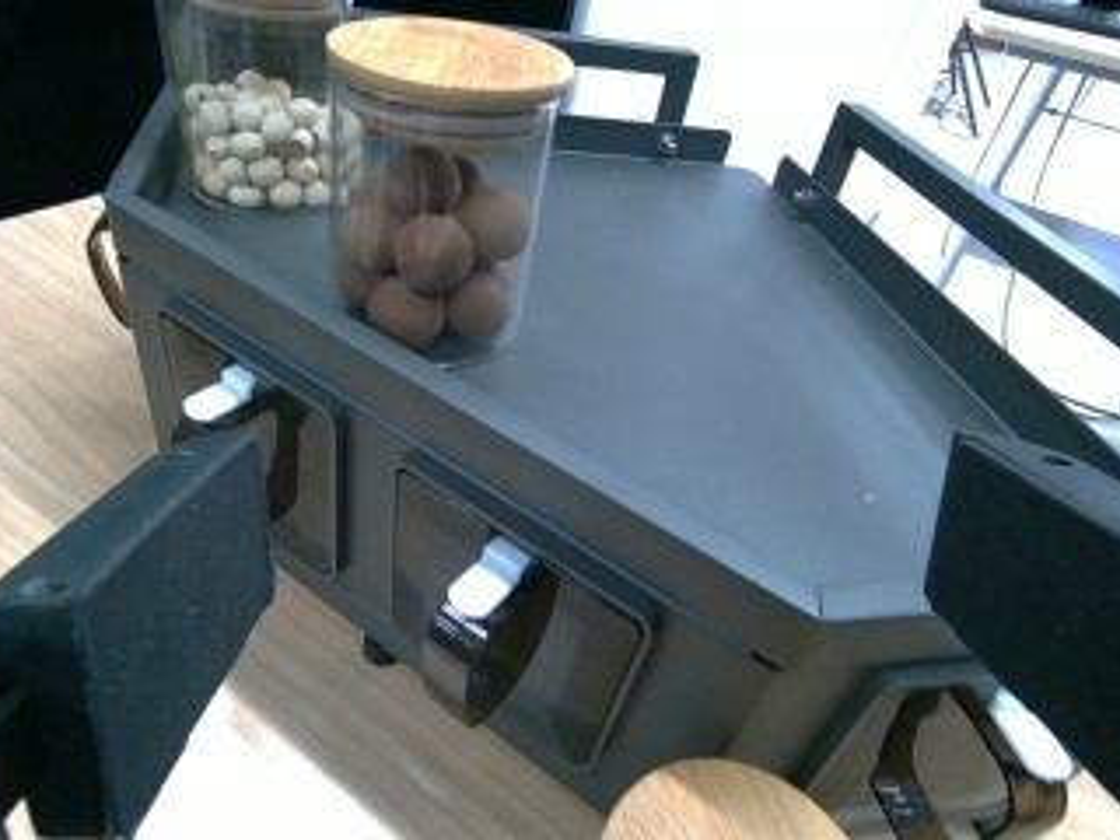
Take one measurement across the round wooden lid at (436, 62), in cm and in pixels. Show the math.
Actual size ≈ 5.6 cm
Edges: (329, 47), (568, 81)
Apparent size = √((568 − 329)² + (81 − 47)²) = 241 px
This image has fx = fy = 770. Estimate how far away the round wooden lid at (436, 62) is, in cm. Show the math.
Distance from the camera = focal length × actual size / apparent size = 770 × 5.6 / 241 = 17.9 cm
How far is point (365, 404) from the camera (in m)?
0.198
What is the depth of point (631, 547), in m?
0.163
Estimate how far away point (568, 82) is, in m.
0.182
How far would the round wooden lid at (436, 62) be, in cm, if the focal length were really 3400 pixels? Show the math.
Distance from the camera = focal length × actual size / apparent size = 3400 × 5.6 / 241 = 79.0 cm
